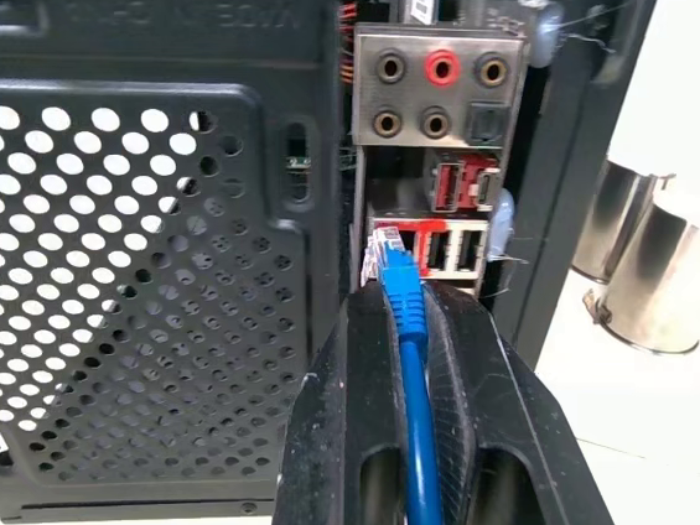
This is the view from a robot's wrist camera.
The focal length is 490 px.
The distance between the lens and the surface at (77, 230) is 12.4 cm.
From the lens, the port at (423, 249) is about 13.8 cm away.
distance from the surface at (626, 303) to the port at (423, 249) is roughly 22.5 cm
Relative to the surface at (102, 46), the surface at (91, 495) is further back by 8.6 cm.
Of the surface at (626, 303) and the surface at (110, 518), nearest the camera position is the surface at (110, 518).
